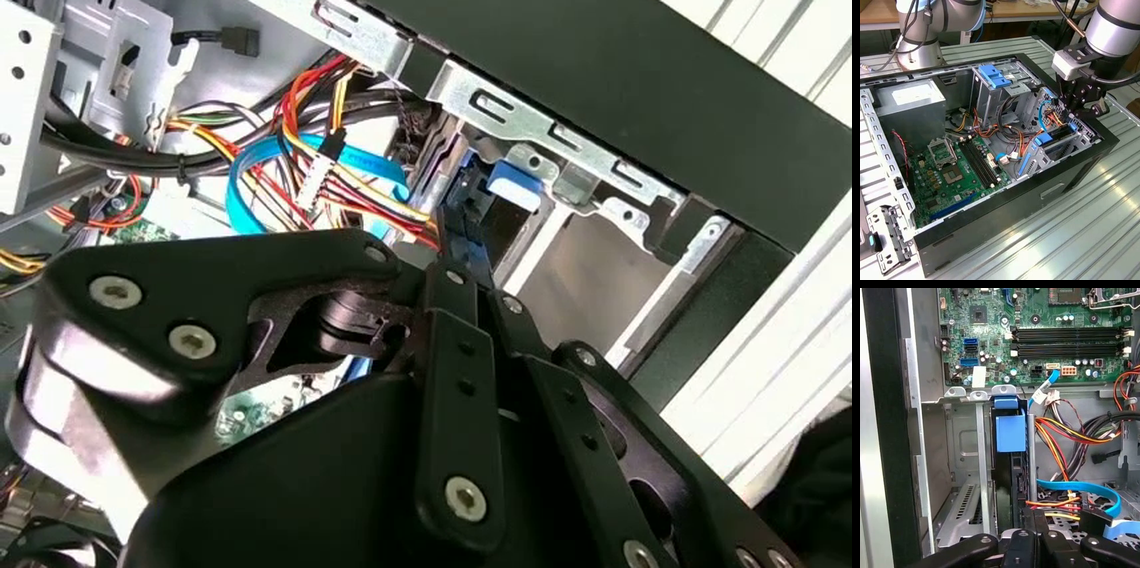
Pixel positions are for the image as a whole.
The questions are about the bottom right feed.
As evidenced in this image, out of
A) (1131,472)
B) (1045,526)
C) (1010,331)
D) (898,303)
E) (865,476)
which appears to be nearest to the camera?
(1045,526)

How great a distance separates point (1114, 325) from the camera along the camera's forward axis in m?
0.286

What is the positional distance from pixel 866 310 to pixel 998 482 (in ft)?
0.457

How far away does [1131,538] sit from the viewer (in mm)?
197

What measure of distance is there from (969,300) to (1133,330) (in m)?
0.206

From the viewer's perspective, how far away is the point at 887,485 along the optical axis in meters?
0.155

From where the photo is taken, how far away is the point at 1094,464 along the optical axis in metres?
0.324

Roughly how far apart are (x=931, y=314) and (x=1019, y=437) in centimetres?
19.4

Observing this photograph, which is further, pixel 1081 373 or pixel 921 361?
pixel 1081 373

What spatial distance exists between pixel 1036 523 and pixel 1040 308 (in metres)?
0.259

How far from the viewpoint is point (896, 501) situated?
15.6 cm

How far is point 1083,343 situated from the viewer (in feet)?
0.945

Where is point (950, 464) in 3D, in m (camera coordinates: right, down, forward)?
(-0.068, 0.051, 0.324)

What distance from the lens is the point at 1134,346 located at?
0.957ft

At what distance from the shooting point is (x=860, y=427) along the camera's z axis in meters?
0.334

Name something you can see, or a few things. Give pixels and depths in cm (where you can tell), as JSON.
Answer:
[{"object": "motherboard", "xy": [1061, 323], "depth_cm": 28.7}, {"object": "drive cage", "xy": [963, 481], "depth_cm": 32.8}, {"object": "flat blue cable", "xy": [1085, 486]}, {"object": "disk", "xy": [1014, 487], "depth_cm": 17.5}]

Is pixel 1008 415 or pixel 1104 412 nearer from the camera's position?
pixel 1008 415

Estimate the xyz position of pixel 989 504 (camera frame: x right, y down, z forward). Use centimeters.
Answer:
(-0.8, 5.9, 17.7)
